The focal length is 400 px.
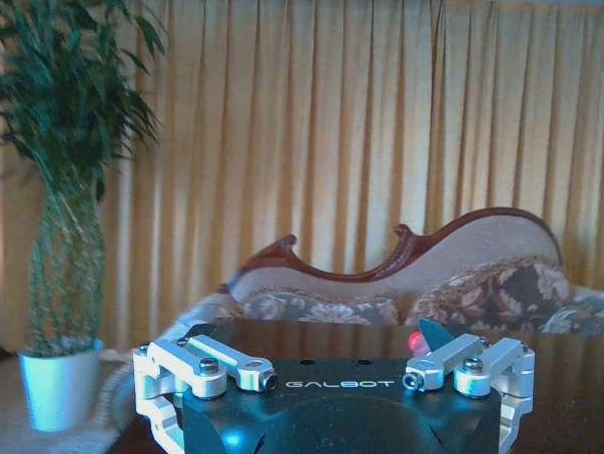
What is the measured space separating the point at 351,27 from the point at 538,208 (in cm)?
163.5

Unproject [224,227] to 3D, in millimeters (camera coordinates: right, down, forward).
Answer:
(-480, 0, 2473)

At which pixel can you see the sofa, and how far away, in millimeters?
[406,280], 1921 millimeters

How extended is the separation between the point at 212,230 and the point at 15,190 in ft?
4.026

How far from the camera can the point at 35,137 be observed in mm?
1705

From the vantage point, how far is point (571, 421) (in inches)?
17.72

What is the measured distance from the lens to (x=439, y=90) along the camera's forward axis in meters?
2.462

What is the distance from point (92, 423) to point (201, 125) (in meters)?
1.688

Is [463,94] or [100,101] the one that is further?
[463,94]

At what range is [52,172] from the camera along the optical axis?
1751 mm

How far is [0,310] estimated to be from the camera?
2447 millimetres

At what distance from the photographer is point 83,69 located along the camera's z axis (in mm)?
1701

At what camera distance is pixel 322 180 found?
246.3cm

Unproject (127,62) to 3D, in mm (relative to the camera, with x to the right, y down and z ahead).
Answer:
(-1060, -1000, 2417)

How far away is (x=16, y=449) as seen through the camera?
162.2 cm

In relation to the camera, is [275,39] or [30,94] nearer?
[30,94]

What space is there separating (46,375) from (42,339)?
177 millimetres

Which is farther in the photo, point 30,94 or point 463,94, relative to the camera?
point 463,94
